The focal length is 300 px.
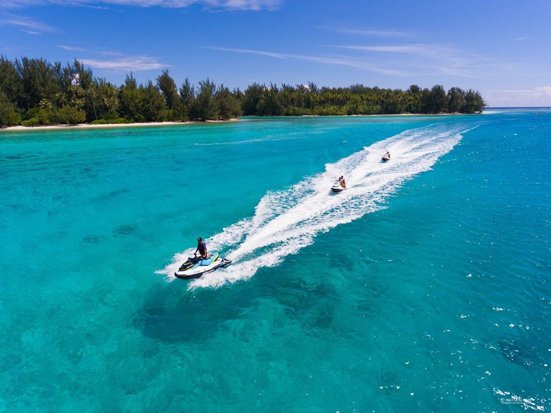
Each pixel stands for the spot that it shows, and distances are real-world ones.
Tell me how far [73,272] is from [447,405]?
1795cm

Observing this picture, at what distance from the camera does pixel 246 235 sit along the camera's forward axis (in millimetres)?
20060

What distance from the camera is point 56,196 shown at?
29.0 meters

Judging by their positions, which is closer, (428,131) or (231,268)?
(231,268)

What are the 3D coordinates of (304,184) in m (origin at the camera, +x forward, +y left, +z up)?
(31.22, -3.03, 2.24)

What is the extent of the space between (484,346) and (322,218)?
42.3 feet

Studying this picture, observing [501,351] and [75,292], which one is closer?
[501,351]

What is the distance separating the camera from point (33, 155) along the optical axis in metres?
48.8

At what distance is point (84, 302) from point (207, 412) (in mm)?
8607

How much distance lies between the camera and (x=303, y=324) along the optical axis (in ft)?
40.6

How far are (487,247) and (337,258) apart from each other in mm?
9070

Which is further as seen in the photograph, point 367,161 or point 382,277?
point 367,161

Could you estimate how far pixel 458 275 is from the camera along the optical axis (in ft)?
50.2

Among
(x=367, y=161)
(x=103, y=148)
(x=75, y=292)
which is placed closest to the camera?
(x=75, y=292)

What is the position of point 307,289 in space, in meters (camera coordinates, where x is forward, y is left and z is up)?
(14.51, -1.55, -4.00)

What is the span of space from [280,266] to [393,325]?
254 inches

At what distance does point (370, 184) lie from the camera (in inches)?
1223

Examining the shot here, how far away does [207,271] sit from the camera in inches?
619

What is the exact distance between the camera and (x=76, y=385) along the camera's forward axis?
33.5ft

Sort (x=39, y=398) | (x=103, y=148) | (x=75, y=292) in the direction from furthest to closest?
(x=103, y=148)
(x=75, y=292)
(x=39, y=398)

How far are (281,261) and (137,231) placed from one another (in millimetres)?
10879

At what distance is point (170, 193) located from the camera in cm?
2962

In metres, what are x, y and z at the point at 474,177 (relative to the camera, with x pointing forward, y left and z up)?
(32.83, -21.57, 3.11)
